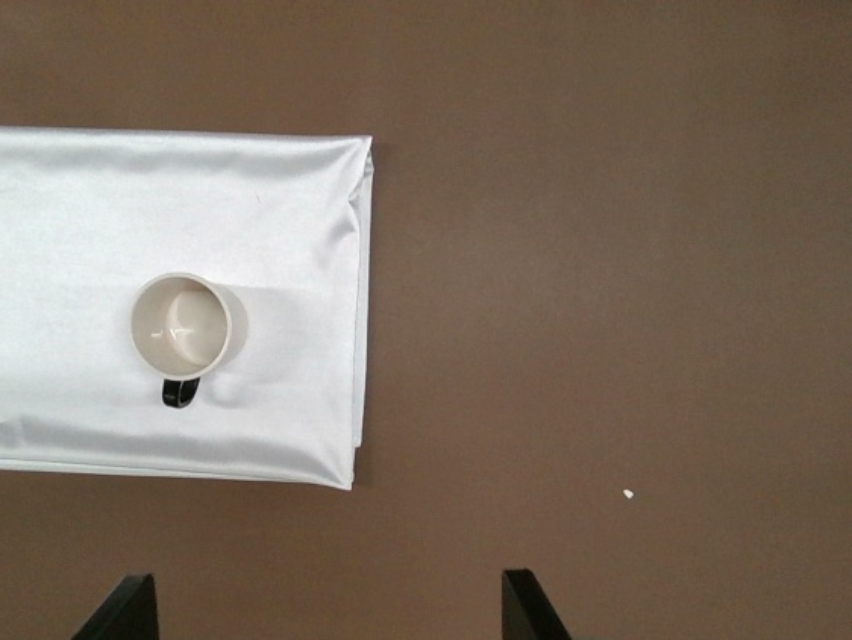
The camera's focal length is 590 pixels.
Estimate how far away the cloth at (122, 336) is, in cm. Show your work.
Real span ≈ 34.9 cm
Opposite edges: (118, 473), (128, 132)
Span in the image = √((128 - 118)² + (473 - 132)²) = 341 px
Depth = focal length × real span / span in the image = 590 × 34.9 / 341 = 60.4 cm
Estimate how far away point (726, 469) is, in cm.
59.9
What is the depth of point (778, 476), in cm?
59.8
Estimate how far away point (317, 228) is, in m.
0.59
